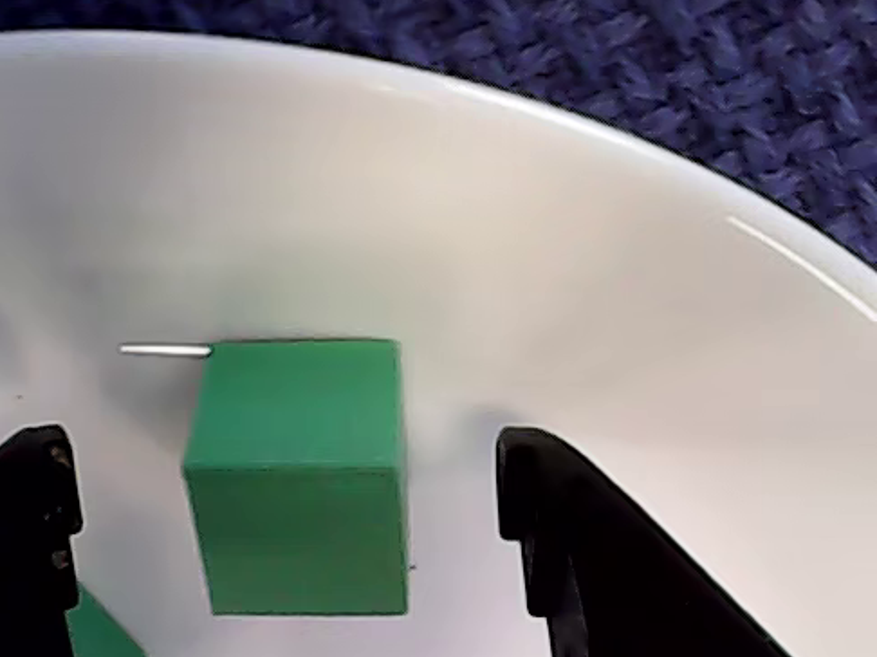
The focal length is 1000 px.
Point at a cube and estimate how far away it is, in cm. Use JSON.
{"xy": [293, 461], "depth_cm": 9.1}
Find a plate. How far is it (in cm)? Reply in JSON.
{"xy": [526, 307], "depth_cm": 10.4}
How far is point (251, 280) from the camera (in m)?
0.108
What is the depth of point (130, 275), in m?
0.109
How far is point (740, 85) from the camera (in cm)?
9.6
